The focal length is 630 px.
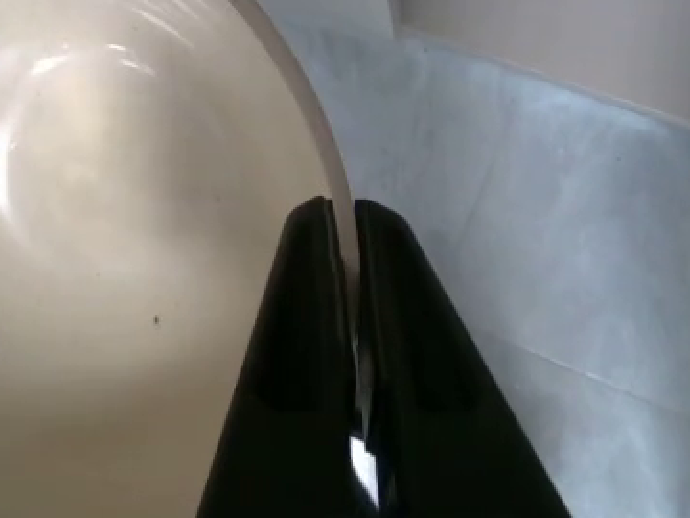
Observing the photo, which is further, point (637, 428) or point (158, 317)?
point (637, 428)

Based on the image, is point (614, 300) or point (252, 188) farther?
point (614, 300)

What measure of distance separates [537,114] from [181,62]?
586 mm

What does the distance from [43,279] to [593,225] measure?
0.614m

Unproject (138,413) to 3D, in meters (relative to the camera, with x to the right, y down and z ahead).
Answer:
(-0.054, 0.041, 0.163)

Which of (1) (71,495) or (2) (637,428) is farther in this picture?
(2) (637,428)

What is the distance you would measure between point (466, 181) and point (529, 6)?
0.701 feet

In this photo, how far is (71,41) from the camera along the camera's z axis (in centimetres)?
15.3

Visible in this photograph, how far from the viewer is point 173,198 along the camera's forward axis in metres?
0.166

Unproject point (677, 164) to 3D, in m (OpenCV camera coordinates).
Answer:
(0.338, -0.098, 0.658)

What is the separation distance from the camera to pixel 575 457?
701 mm

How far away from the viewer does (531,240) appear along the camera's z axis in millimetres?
690

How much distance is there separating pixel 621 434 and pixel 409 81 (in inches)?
17.38

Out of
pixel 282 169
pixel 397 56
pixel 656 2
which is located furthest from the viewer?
pixel 397 56

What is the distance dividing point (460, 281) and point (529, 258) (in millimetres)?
77

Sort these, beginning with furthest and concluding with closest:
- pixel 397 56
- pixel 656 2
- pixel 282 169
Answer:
1. pixel 397 56
2. pixel 656 2
3. pixel 282 169

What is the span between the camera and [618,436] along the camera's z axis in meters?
0.692

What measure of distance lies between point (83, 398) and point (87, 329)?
19 mm

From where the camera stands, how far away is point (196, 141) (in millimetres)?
159

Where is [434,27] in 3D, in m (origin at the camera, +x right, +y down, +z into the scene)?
(0.075, -0.197, 0.532)

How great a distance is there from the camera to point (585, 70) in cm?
52.0

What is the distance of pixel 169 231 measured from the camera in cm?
16.8

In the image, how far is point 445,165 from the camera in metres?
0.694
